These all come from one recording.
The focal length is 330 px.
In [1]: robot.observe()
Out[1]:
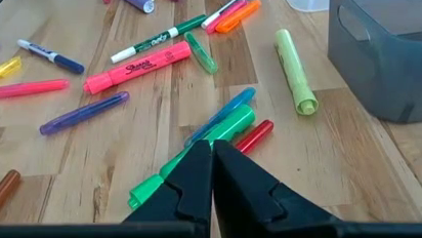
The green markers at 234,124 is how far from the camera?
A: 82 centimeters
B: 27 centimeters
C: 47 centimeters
B

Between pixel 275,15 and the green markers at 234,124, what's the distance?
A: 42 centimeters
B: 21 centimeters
B

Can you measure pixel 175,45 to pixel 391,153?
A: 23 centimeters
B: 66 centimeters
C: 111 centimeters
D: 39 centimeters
A

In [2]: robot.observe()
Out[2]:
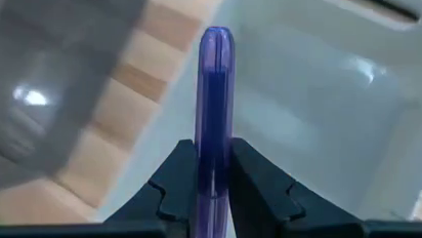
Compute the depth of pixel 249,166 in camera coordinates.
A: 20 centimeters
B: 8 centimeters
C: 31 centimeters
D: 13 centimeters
B

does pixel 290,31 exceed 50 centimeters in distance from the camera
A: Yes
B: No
B

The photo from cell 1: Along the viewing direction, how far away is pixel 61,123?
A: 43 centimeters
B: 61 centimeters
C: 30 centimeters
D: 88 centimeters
C

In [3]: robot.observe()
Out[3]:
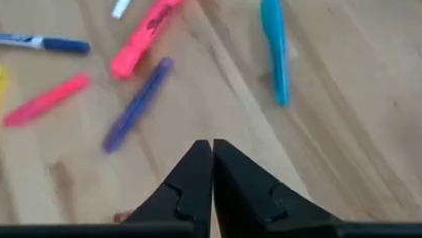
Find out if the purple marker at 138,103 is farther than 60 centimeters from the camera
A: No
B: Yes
A

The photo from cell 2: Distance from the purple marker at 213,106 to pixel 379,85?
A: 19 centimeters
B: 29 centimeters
A

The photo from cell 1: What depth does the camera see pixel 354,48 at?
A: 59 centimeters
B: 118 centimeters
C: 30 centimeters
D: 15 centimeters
C

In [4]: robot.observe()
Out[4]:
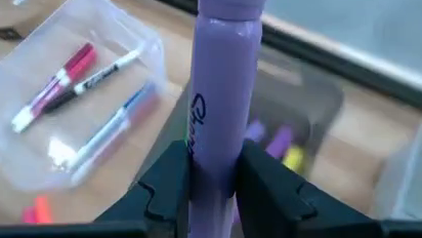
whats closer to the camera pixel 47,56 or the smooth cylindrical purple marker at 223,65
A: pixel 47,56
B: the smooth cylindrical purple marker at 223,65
B

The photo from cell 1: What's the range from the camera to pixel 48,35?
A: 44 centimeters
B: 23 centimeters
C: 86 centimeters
A

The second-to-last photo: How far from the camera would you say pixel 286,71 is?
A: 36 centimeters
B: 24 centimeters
B

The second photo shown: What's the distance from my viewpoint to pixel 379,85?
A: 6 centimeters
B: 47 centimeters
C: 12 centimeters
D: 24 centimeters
D

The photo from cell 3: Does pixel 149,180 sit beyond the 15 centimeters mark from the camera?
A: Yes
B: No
A

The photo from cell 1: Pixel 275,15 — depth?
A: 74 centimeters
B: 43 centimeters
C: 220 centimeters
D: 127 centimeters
B

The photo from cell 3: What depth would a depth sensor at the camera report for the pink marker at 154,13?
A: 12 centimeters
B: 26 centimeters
B

